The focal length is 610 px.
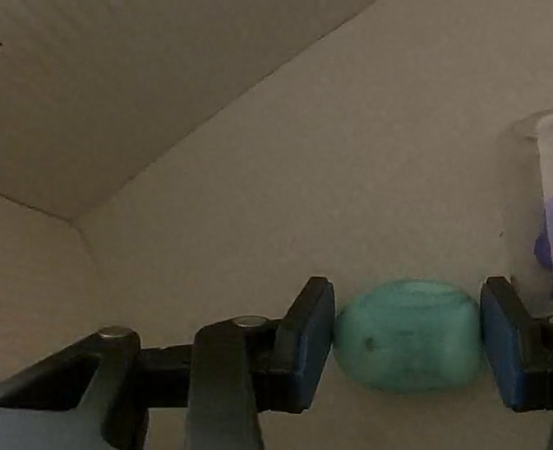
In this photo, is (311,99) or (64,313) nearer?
(64,313)

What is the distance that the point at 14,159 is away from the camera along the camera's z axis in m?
0.152

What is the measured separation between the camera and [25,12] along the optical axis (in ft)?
0.384

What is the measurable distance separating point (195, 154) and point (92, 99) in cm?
4.5

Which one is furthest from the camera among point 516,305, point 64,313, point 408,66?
point 408,66

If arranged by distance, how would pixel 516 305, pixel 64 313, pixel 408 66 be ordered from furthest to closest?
pixel 408 66
pixel 64 313
pixel 516 305

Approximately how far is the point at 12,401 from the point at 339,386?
103 mm

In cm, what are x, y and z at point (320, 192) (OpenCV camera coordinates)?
(1.3, -1.0, 17.9)

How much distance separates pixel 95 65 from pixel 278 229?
2.78 inches

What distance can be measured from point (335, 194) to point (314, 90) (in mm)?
33

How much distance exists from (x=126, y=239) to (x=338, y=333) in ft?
0.269

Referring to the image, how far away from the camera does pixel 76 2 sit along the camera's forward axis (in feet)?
0.403

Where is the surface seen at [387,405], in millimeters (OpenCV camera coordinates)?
(29, 50, 164)

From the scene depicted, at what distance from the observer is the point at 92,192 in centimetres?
18.7

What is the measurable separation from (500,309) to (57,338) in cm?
10.5

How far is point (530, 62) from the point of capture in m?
0.169

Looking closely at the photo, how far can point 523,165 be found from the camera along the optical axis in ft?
0.541

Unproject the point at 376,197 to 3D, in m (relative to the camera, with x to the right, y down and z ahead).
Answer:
(0.029, -0.008, 0.175)

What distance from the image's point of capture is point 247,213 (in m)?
0.184

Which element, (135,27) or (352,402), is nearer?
(135,27)

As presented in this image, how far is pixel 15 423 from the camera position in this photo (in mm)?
74

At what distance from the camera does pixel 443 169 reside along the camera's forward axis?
0.561ft

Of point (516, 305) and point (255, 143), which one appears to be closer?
point (516, 305)
